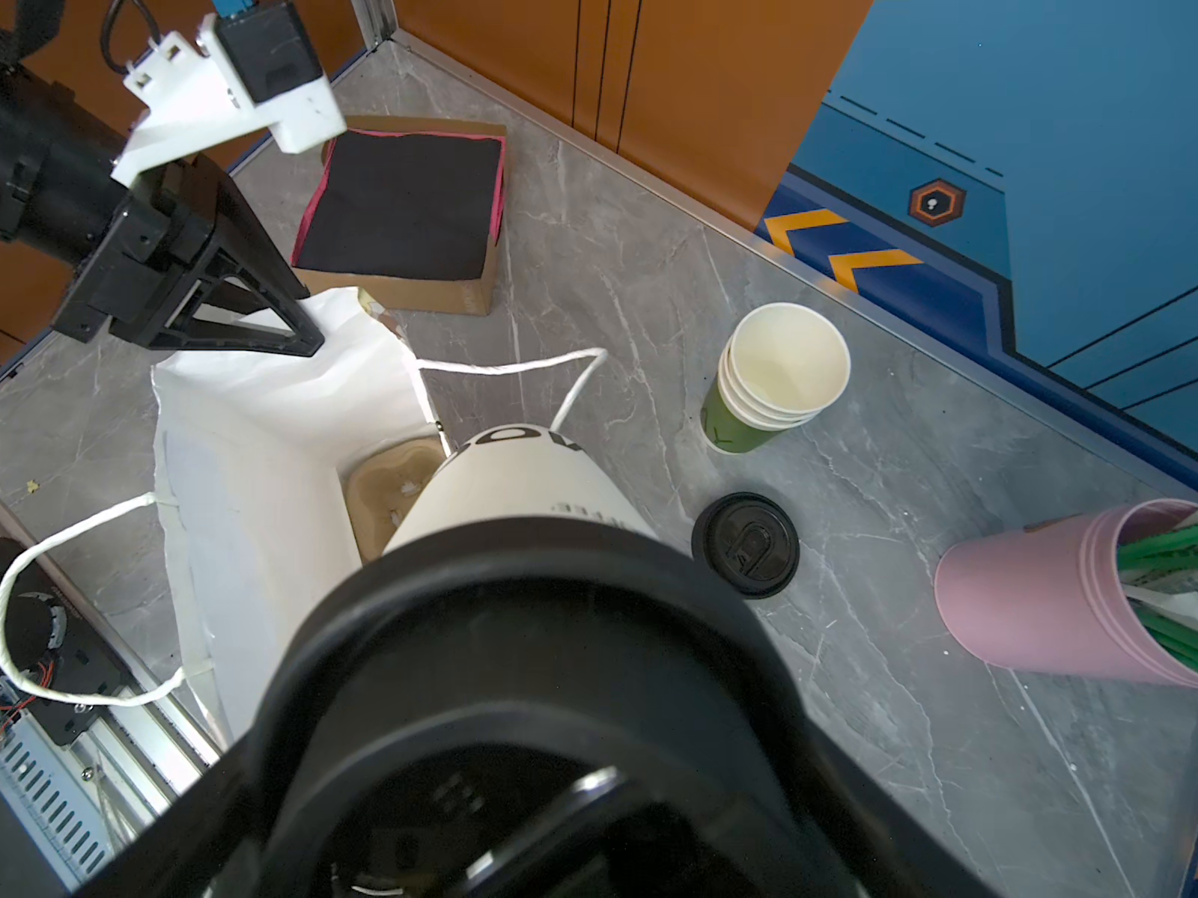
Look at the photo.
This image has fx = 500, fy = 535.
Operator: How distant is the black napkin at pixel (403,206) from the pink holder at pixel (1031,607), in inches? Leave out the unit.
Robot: 25.9
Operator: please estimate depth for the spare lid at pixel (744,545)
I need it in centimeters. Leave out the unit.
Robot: 44.5
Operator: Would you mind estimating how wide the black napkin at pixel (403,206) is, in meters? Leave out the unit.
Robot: 0.196
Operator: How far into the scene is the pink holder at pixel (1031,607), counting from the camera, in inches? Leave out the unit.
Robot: 14.7
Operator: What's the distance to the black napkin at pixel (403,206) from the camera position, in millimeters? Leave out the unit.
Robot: 566
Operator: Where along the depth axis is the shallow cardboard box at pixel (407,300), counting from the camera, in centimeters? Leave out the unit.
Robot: 55.4
